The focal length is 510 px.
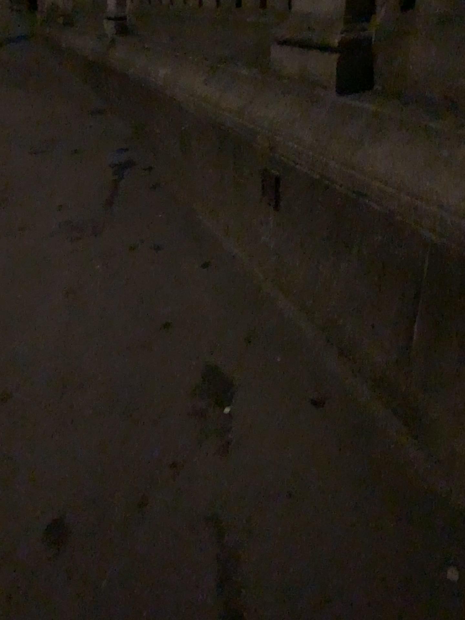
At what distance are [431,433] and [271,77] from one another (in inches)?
51.7

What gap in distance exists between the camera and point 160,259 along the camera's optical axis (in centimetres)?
247

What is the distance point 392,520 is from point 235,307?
104 centimetres

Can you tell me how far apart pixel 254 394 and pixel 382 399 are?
0.42 m

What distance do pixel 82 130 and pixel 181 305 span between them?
9.20 feet

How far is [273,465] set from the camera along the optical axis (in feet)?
4.85

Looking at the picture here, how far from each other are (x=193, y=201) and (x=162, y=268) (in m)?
0.53

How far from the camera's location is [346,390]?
1.63 metres

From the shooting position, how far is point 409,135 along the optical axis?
127cm

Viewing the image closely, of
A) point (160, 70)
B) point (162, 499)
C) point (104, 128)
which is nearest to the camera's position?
point (162, 499)

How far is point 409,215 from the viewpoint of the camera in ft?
3.88

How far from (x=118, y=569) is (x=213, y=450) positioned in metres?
0.41

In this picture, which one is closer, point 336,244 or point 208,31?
point 336,244

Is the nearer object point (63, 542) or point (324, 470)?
point (63, 542)

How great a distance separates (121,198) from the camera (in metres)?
3.09

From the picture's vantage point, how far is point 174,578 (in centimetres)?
123

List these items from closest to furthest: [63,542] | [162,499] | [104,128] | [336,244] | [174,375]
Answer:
[63,542], [162,499], [336,244], [174,375], [104,128]

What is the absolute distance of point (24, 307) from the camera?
222 centimetres

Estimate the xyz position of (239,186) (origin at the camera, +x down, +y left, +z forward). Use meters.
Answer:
(-0.49, -0.04, 2.16)

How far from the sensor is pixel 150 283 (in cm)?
230

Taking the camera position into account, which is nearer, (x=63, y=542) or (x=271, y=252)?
(x=63, y=542)

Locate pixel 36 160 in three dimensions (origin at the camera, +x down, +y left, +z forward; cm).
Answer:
(-107, 145, 382)

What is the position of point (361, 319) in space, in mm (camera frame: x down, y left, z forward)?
(49, -384, 1521)
